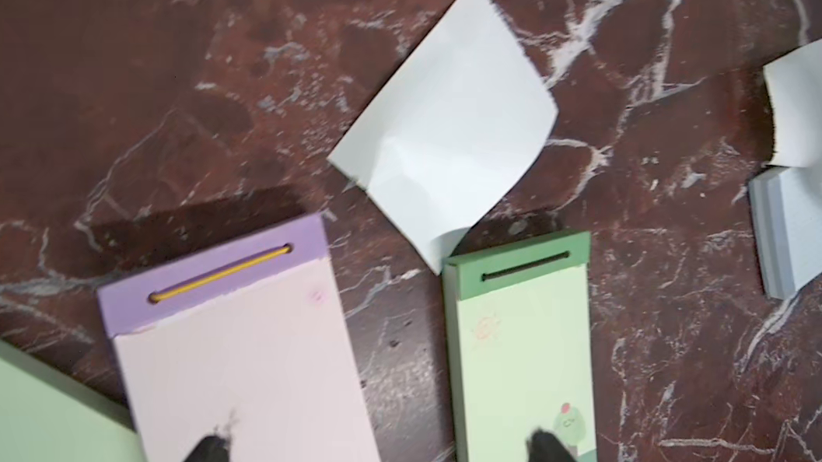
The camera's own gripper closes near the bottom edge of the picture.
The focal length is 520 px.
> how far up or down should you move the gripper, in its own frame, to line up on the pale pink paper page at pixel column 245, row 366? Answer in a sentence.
Go 8.4 cm down.
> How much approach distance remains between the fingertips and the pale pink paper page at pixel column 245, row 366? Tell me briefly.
9.7 cm more.
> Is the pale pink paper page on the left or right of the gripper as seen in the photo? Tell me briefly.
Left!
